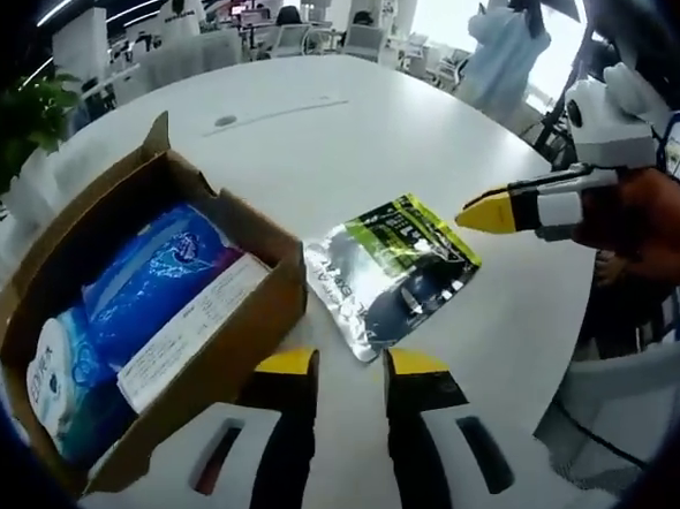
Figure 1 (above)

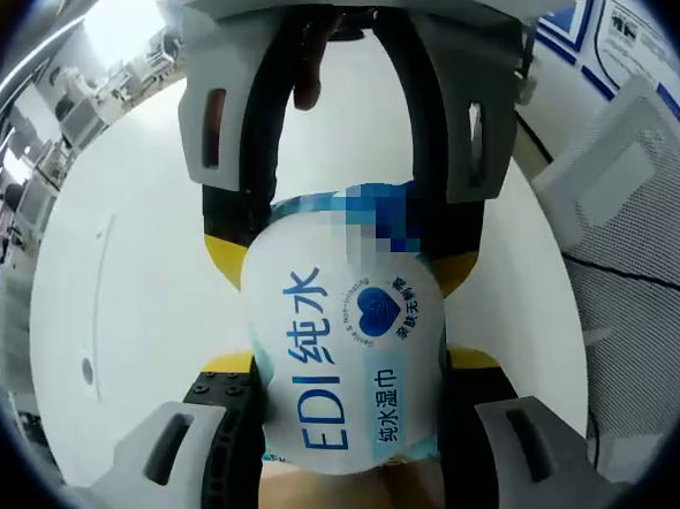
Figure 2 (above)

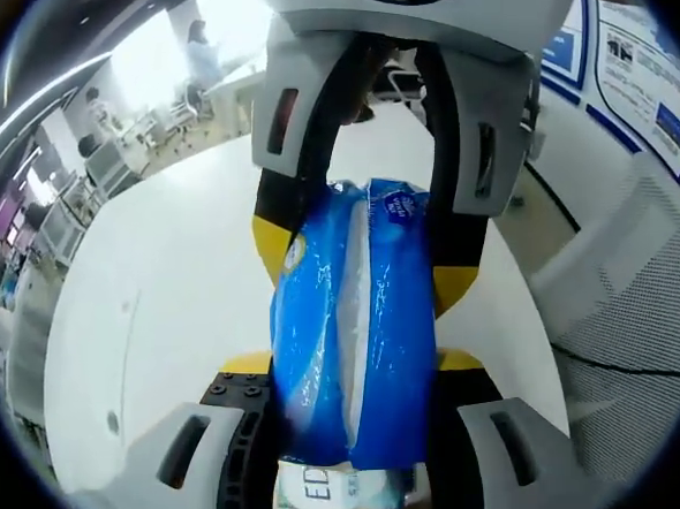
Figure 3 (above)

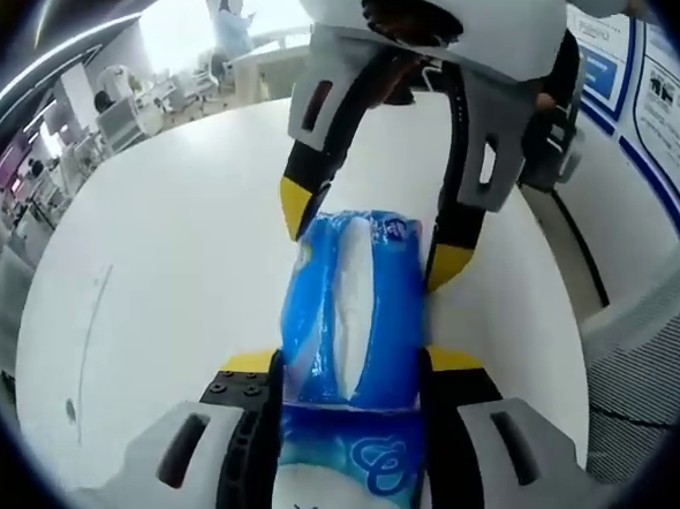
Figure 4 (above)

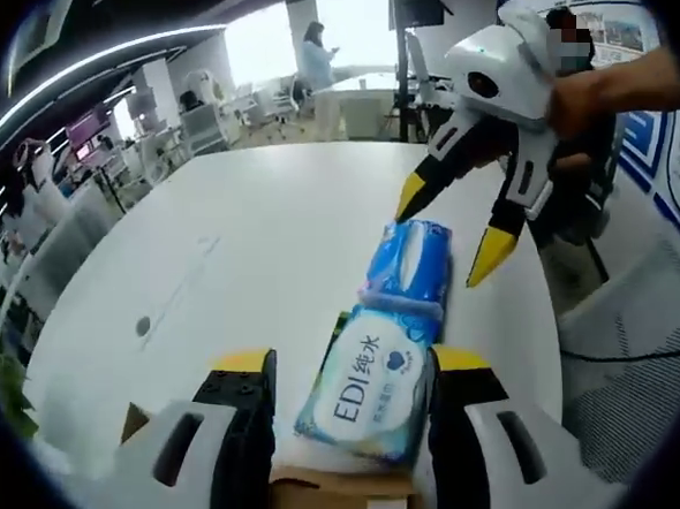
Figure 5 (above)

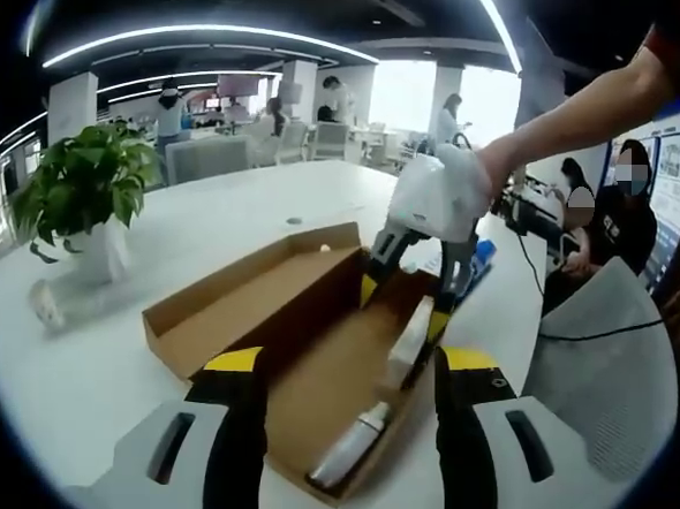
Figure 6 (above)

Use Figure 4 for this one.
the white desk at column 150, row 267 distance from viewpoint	22.9 cm
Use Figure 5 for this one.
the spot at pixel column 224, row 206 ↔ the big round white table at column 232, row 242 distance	15.3 cm
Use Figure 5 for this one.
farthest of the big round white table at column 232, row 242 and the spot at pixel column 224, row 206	The spot at pixel column 224, row 206
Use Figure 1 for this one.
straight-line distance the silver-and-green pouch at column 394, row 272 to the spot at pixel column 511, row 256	15.7 cm
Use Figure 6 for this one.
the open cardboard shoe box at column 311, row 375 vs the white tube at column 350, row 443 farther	The open cardboard shoe box
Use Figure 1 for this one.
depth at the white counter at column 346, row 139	33.6 cm
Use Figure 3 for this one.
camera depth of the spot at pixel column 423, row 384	7.2 cm
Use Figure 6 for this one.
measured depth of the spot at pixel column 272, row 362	26.0 cm
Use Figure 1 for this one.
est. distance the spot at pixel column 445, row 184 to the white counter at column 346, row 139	15.8 cm
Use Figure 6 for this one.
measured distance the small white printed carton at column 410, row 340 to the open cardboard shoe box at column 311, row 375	12.3 cm
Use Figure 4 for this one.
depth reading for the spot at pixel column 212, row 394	6.4 cm
